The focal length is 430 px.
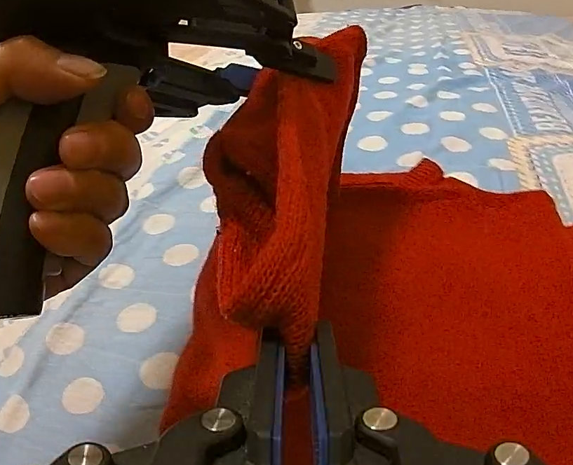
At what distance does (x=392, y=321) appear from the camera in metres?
0.241

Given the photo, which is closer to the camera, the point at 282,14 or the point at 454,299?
the point at 282,14

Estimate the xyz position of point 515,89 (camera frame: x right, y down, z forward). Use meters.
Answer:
(0.324, -0.201, 0.525)

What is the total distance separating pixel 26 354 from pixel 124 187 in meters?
0.218

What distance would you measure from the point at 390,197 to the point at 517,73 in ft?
1.456

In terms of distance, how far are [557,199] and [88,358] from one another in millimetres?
397

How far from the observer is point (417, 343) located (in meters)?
0.224

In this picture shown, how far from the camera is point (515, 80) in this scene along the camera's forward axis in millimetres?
553

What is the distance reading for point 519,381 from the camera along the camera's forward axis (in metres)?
0.191

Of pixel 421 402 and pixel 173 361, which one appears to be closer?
pixel 421 402

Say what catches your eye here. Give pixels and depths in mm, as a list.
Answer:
- metal screws (214, 417): 79 mm
- polka-dot bedspread (427, 76): 597 mm

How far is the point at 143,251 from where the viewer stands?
1.188ft

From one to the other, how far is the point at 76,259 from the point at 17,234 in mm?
23

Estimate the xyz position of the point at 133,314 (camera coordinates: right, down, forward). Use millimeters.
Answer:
(-112, 61, 298)

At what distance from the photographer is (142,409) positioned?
230mm

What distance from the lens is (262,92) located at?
0.210m

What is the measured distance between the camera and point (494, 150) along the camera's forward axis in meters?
0.400

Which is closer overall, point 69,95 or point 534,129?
point 69,95
